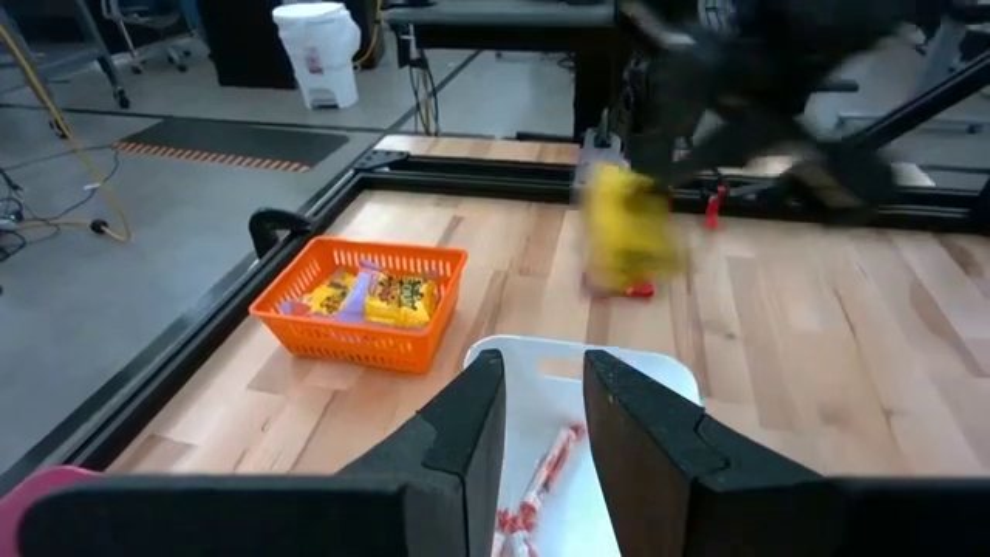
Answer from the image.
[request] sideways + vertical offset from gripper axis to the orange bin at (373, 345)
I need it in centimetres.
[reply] 10.8 centimetres to the left, then 12.3 centimetres down
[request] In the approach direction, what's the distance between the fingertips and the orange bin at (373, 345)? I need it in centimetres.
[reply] About 25.1 centimetres
